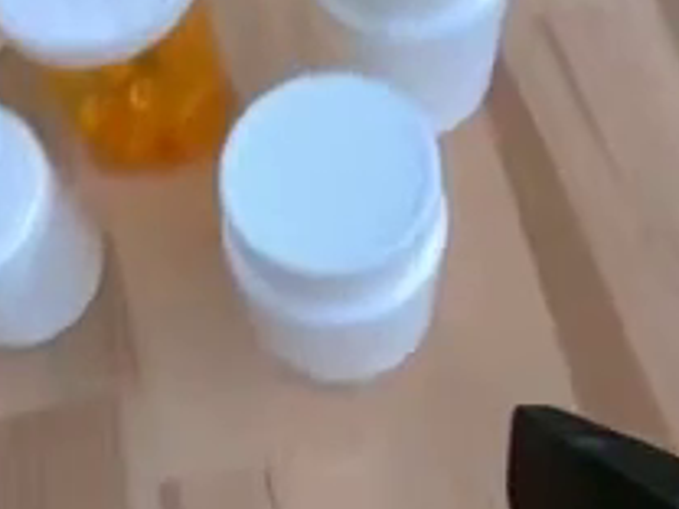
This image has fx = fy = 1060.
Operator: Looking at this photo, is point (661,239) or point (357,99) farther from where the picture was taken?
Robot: Point (661,239)
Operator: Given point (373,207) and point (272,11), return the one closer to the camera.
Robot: Point (373,207)
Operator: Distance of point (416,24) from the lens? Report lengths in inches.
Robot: 8.0 inches
